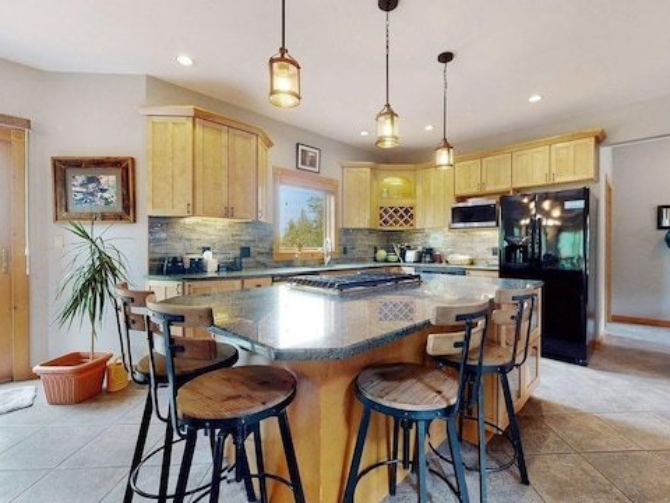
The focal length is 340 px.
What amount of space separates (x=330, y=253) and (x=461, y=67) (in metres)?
2.81

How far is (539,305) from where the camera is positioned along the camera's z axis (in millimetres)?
2311

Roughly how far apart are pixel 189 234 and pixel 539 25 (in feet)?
11.3

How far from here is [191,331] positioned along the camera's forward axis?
9.89 ft

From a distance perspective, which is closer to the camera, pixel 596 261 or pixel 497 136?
pixel 596 261

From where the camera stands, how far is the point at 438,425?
1.94 m

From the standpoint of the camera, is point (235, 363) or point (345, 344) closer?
point (345, 344)

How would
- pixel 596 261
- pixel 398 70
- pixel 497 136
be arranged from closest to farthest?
pixel 398 70 < pixel 596 261 < pixel 497 136

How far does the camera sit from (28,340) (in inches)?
126

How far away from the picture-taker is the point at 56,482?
182 cm

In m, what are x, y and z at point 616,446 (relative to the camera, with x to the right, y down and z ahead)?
(1.66, 1.15, 1.89)

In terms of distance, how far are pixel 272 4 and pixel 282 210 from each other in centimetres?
245

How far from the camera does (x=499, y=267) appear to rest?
12.7 ft

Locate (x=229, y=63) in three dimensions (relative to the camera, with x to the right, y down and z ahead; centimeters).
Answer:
(-88, -159, 299)

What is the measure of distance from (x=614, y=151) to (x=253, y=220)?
5.53m

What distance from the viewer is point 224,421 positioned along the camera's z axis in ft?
3.62

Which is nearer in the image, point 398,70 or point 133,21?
point 133,21

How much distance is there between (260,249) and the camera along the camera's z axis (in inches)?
165

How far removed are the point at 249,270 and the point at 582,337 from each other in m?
3.54

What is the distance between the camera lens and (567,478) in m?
1.65

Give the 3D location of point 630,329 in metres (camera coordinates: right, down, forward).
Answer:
(4.29, 1.13, 4.64)

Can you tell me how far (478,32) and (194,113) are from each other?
2.43 m

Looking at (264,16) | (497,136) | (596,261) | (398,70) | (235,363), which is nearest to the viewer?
(235,363)
